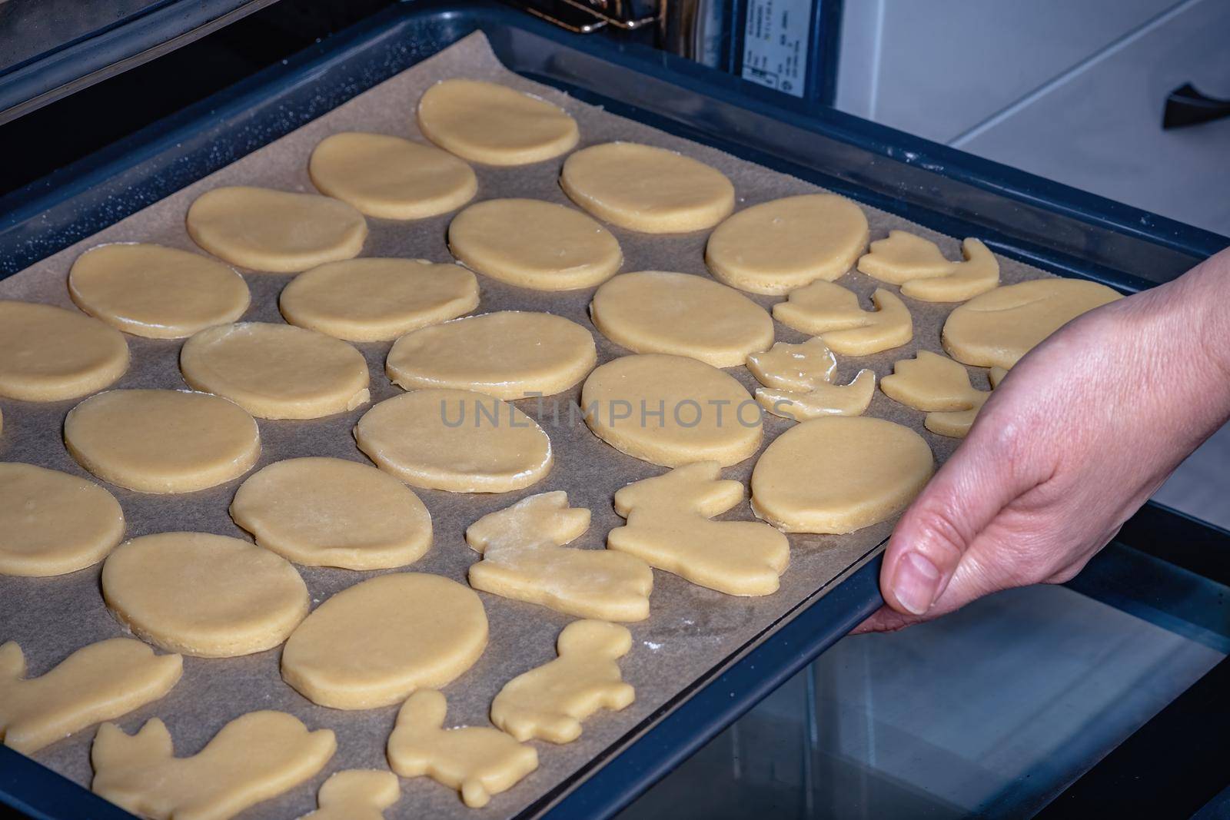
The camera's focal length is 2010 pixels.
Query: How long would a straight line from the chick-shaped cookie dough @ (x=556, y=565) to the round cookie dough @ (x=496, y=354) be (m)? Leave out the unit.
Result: 0.107
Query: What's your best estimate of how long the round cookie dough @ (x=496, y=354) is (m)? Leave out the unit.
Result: 0.071
